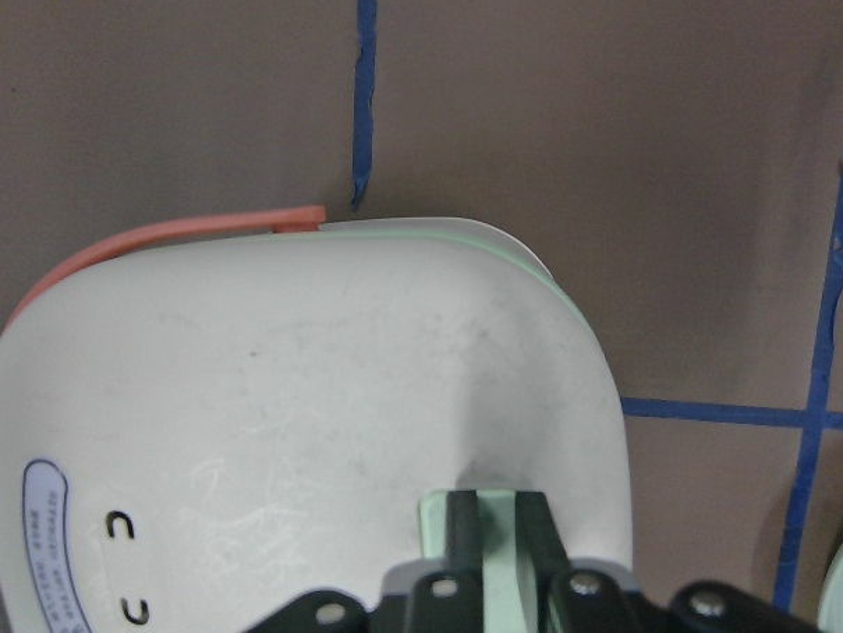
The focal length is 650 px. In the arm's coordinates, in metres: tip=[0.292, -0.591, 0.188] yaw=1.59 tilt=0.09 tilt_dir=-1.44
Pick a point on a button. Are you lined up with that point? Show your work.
Button: pixel (432, 517)
Spot straight below the gripper: (496, 531)
Error right in the picture ~ -0.015 m
Error up in the picture ~ 0.002 m
Picture right, in the arm's axes = (cos(yaw), sin(yaw)) = (cos(1.59), sin(1.59)) = (-0.019, 1.000)
Picture up, in the arm's axes = (-sin(yaw), cos(yaw)) = (-1.000, -0.019)
Move = error right * picture right + error up * picture up = -0.015 * (-0.019, 1.000) + 0.002 * (-1.000, -0.019) = (-0.002, -0.015) m
Target = tip + move = (0.292, -0.591) + (-0.002, -0.015) = (0.290, -0.606) m
Length of the move = sqrt((-0.002)**2 + (-0.015)**2) = 0.015 m
Lined up (within 0.02 m)? 0.015 < 0.02, so yes
